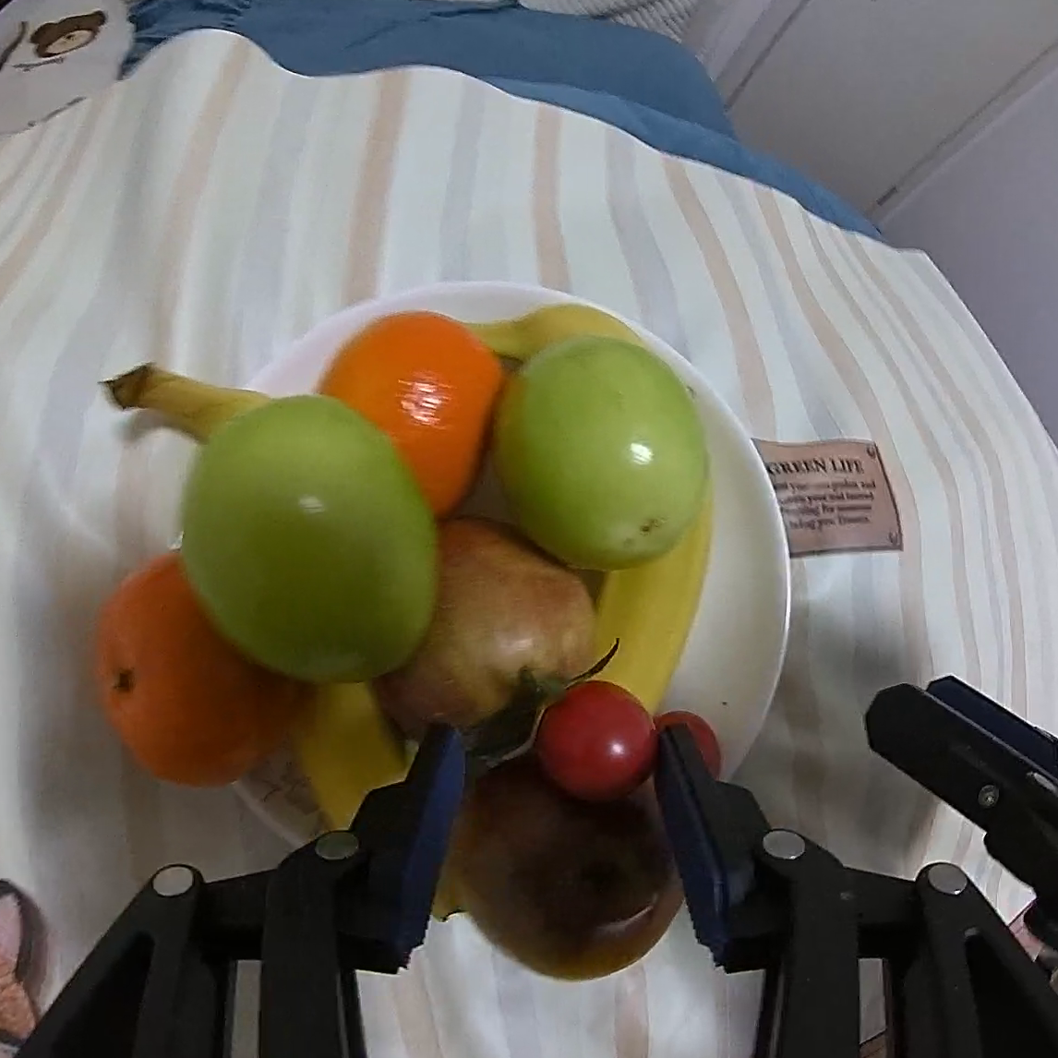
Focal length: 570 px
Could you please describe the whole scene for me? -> A white plate piled with fruit, including green, orange, yellow and red pieces, rests on a striped cloth. Black gripper jaws reach in from the bottom of the view, around a small round red fruit. Blue fabric and a pale wall or panel can be seen in the background.
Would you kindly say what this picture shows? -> The picture shows a gripper reaching toward a plate of assorted fruit set on a striped cloth.
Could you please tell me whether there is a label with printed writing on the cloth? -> Yes, there is.
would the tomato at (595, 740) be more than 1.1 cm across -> yes
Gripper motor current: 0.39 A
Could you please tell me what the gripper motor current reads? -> The gripper motor current reads 0.39 A.
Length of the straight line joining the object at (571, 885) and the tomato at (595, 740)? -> roughly 3 cm
